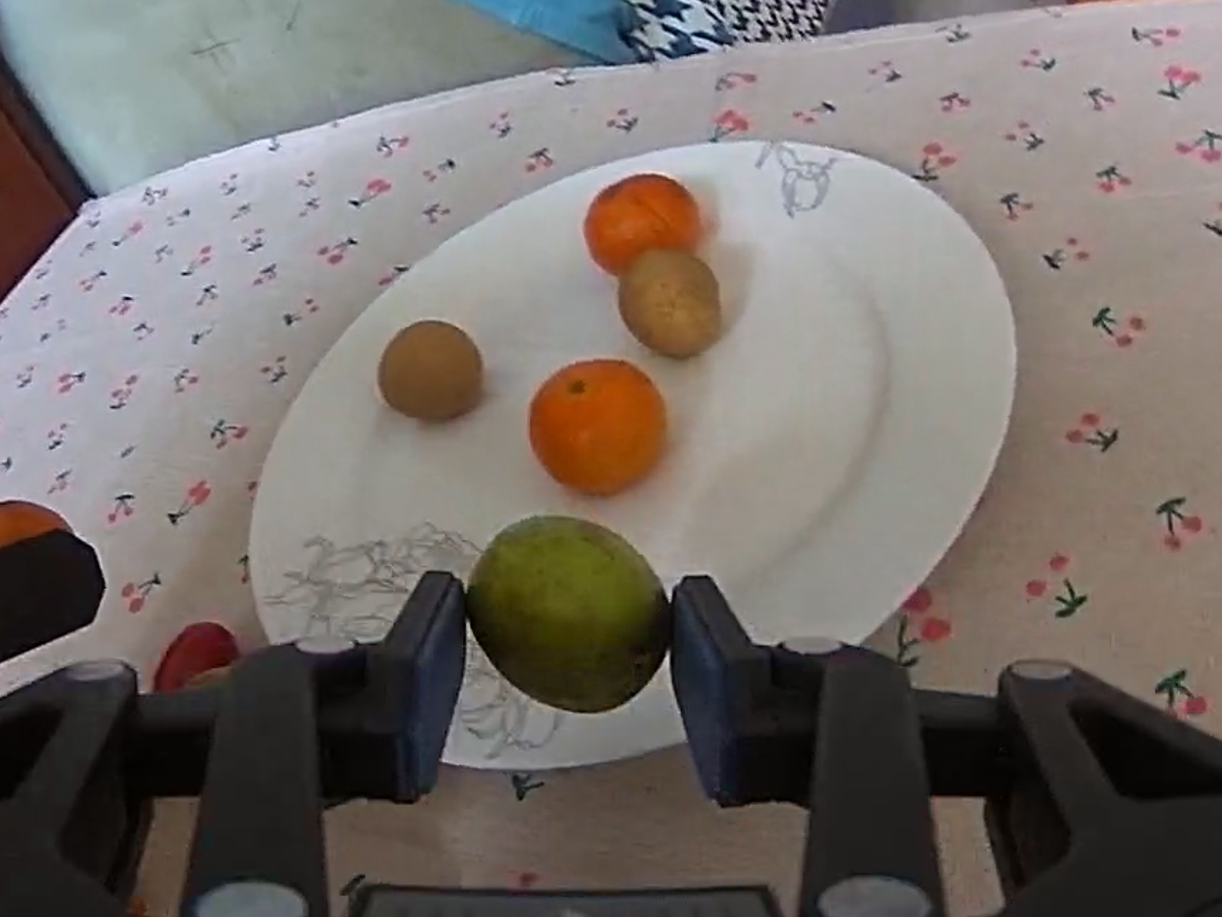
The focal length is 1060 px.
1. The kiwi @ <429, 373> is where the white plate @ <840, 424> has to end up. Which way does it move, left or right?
left
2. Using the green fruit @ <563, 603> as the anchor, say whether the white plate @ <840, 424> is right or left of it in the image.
right
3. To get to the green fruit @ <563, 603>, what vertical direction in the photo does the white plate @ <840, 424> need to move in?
down
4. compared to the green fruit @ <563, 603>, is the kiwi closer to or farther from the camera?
farther
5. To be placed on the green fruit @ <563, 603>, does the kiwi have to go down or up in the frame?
down
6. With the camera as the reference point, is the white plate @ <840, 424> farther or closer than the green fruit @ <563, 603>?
farther
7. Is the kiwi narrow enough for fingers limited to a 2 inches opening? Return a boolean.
true
